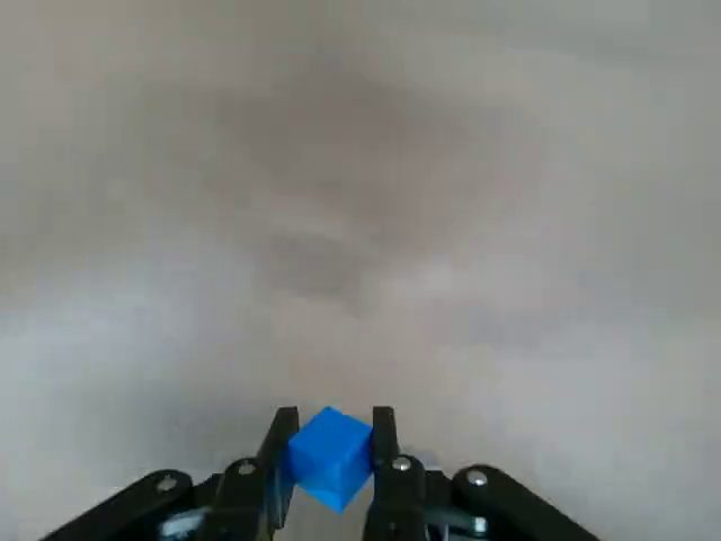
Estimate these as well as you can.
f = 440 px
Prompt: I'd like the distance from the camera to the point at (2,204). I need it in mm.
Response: The point at (2,204) sits about 215 mm away.

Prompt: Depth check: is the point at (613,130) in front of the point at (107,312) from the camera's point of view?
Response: Yes

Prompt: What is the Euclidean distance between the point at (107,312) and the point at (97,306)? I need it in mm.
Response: Approximately 6 mm.

